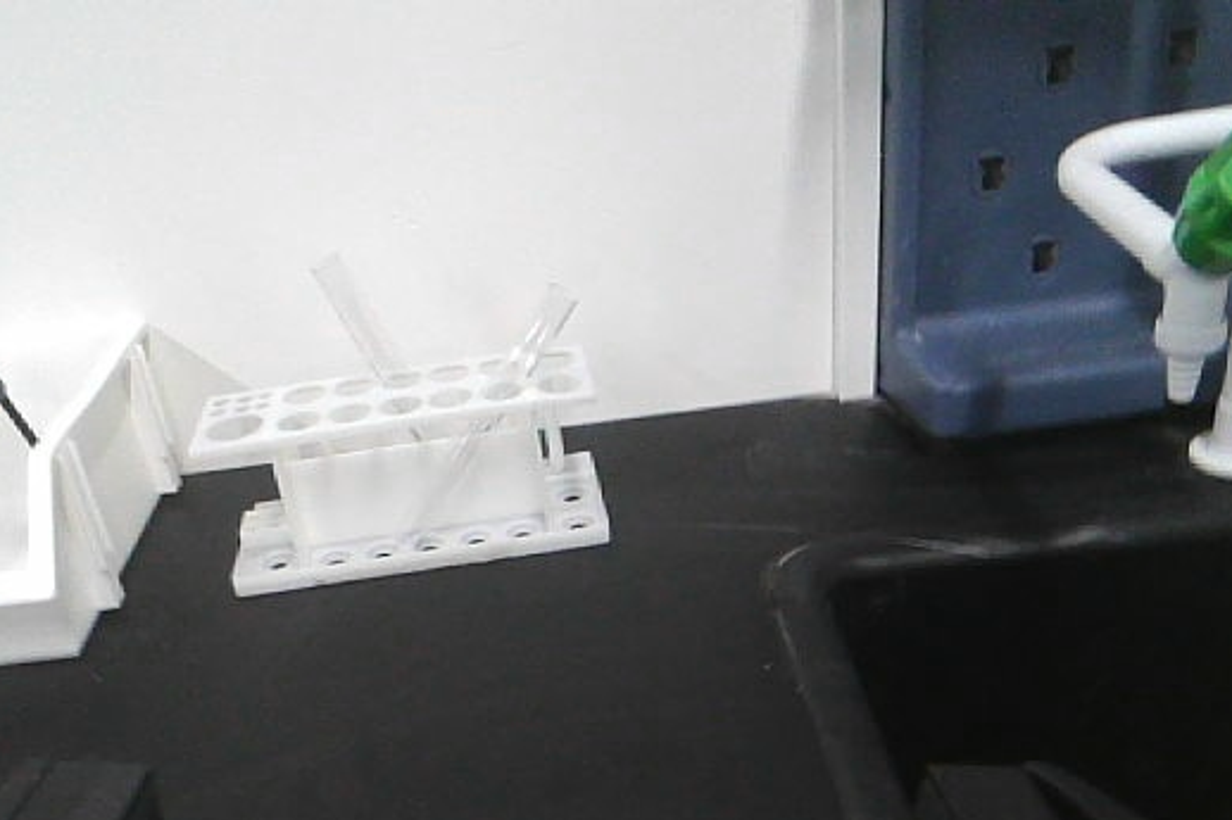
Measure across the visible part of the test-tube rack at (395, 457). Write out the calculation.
Physical span: about 11.1 cm
Edge pixels: (384, 379), (411, 572)
Span in pixels = sqrt((411 - 384)^2 + (572 - 379)^2) = 195 px
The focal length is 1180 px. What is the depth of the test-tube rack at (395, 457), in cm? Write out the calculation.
Depth = focal length * physical span / span in pixels = 1180 * 11.1 / 195 = 67.2 cm
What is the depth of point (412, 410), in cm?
64.1
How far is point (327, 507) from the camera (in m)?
0.682
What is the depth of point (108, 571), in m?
0.663
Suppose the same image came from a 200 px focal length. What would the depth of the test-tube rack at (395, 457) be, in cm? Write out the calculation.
Depth = focal length * physical span / span in pixels = 200 * 11.1 / 195 = 11.4 cm
